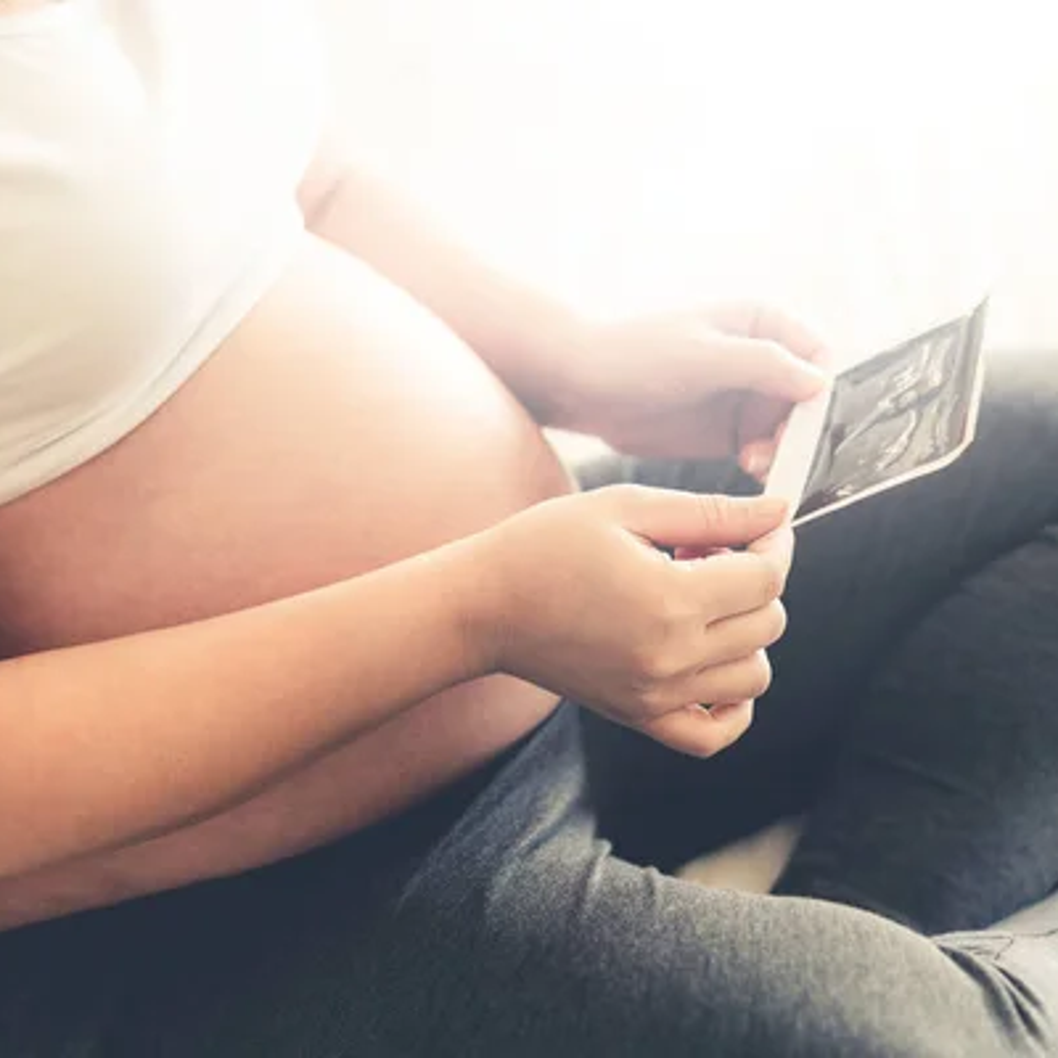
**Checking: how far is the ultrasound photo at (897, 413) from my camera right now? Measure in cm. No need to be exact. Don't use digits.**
seventy-seven centimetres

